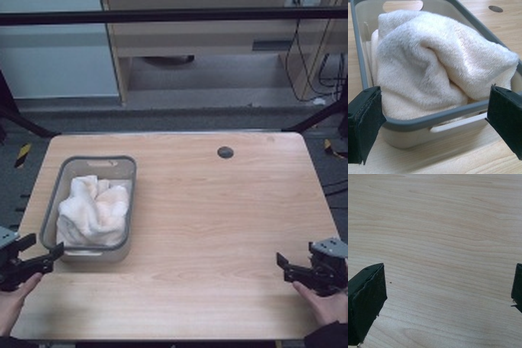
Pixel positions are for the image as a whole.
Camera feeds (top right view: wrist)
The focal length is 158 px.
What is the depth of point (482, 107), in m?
0.153
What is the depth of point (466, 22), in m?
0.280
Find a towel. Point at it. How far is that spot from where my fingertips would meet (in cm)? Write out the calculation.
Where the fingertips would meet: at (432, 97), depth ≈ 11.4 cm
Towel: at (436, 62), depth ≈ 15.5 cm
Forward = object depth − fingertip depth = 15.5 − 11.4 = 4.1 cm
Right of the fingertips ≈ 0.7 cm
Down from the fingertips ≈ -3.2 cm
Straight-line distance = √(forward² + right² + down²) = √(4.1² + 0.7² + (-3.2)²) = 5.2 cm
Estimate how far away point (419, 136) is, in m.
0.175
